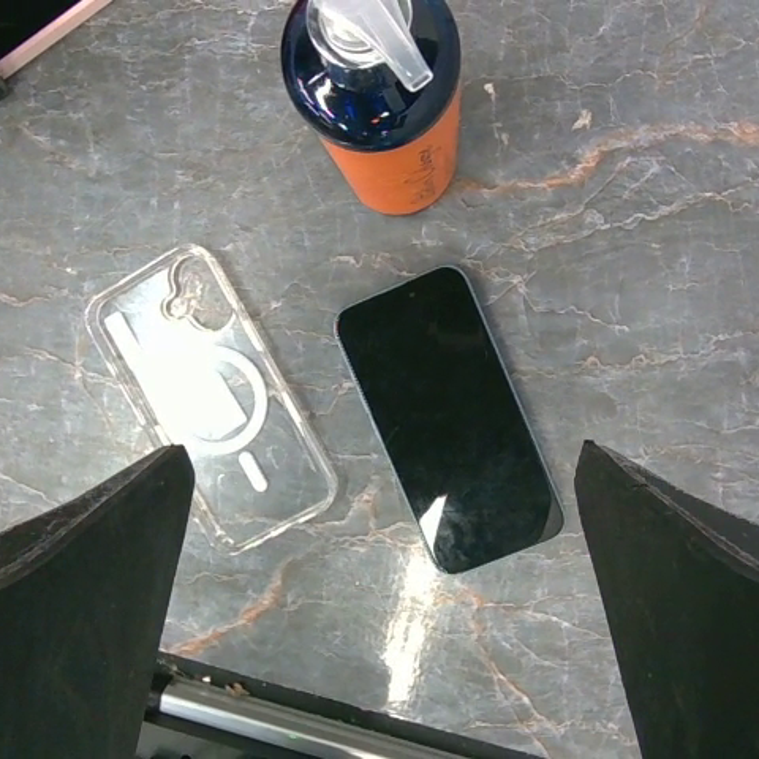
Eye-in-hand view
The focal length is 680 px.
The case at [184, 348] is how far from the camera? Answer in inches. 13.9 inches
open gripper how much for the phone at [426, 364]? Answer in inches. 2.7 inches
Determine the physical width of the case at [184, 348]. Answer in inches. 3.0 inches
How long is the case at [184, 348], as best you can tell? Answer in inches. 6.0 inches
What's farther from the viewpoint: the phone at [426, 364] or the bottle? the phone
Length of the phone at [426, 364] (longest side)? Answer in inches. 5.7 inches
